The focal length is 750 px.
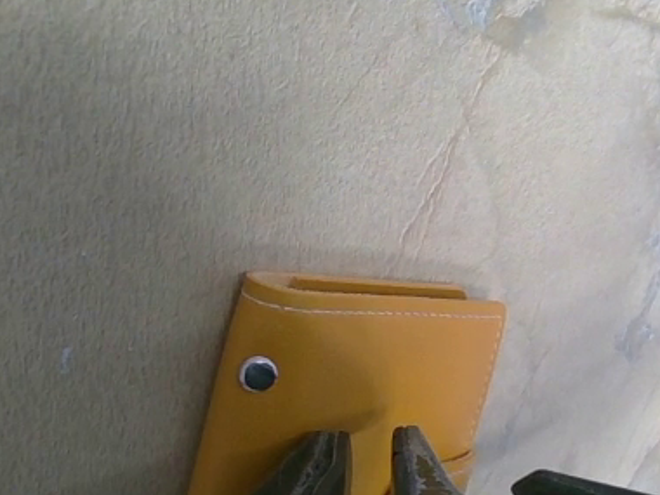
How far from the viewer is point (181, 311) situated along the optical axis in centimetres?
12.7

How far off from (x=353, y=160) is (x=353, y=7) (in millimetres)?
27

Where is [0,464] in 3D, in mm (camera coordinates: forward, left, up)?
(113, 49, -32)

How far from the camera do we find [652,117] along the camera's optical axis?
230 millimetres

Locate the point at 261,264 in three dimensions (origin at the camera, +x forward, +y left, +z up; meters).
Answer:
(0.137, 0.012, -0.003)

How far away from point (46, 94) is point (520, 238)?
0.129m

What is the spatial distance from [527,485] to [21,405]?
125 millimetres

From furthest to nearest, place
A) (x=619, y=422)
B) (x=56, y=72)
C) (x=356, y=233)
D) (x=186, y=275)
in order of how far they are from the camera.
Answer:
(x=619, y=422) > (x=356, y=233) > (x=186, y=275) > (x=56, y=72)

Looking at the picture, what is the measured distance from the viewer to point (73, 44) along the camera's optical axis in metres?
0.104

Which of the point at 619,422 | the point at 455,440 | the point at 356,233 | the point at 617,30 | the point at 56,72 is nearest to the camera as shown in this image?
the point at 56,72

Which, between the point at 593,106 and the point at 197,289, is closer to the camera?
the point at 197,289

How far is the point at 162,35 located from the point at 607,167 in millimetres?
150

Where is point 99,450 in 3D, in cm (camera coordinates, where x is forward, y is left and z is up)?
(12.4, 3.8, -3.4)

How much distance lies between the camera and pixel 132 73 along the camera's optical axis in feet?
0.361

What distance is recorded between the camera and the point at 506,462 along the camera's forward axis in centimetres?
23.1

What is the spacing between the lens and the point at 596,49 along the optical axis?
0.194m

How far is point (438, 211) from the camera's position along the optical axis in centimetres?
16.8

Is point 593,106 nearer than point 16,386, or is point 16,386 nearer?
point 16,386

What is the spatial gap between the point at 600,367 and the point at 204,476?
17.3 centimetres

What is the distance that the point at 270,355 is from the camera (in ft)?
0.445

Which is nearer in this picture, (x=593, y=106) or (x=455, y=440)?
(x=455, y=440)

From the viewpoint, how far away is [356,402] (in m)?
0.152
